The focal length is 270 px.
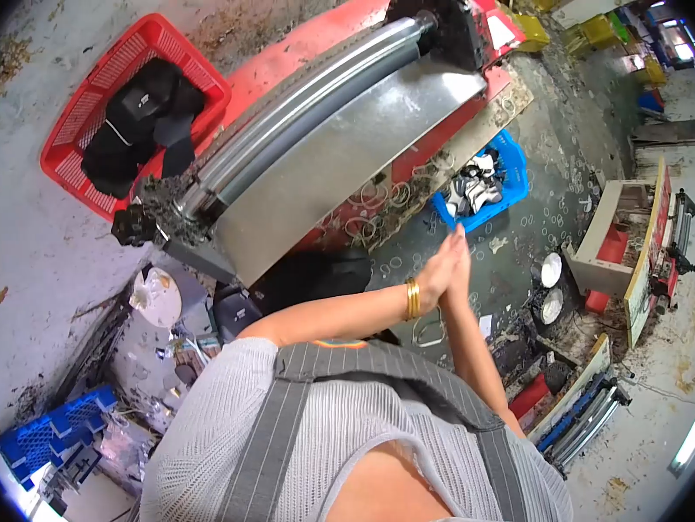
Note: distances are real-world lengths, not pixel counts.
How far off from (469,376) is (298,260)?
373 mm

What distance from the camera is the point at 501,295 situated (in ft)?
4.895

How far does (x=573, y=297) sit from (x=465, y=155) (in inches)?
77.09

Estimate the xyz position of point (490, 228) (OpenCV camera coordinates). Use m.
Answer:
(0.814, -0.183, 1.362)

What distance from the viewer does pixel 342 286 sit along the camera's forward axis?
0.529 m

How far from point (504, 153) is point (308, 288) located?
1.273 m

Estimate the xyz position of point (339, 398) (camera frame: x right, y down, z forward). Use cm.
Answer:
(-0.6, 10.4, 18.3)

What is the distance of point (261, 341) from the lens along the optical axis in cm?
26.0

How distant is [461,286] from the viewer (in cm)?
35.4

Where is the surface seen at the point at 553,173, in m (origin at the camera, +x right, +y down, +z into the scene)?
(1.479, -0.610, 1.406)

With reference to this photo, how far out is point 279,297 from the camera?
0.522 metres

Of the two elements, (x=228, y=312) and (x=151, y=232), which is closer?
(x=151, y=232)

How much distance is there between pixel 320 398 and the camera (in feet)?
0.588

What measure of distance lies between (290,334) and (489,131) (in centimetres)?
63.0

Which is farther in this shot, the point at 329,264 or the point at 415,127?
the point at 329,264

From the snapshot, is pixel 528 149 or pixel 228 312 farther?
pixel 528 149

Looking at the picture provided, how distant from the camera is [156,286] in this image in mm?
908

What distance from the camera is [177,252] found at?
262 mm

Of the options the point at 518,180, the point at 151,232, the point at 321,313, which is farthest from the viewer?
the point at 518,180

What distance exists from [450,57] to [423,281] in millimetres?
376

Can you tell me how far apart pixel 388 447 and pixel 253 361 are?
0.138m

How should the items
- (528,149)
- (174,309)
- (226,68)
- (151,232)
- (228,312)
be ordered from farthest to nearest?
1. (528,149)
2. (174,309)
3. (226,68)
4. (228,312)
5. (151,232)

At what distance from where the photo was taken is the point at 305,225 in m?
0.355
